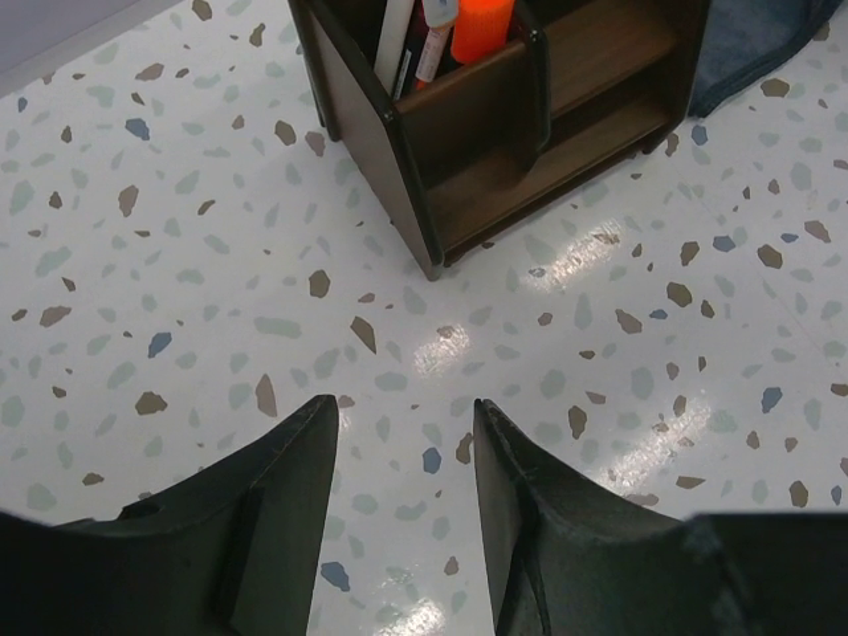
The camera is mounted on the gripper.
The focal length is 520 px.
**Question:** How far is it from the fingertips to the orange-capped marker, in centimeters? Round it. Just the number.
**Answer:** 17

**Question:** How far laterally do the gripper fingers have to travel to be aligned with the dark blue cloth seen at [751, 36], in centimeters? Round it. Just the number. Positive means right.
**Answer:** 24

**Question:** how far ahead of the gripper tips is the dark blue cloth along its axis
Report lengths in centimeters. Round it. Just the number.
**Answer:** 32

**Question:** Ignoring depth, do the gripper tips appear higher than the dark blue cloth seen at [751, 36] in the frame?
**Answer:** no

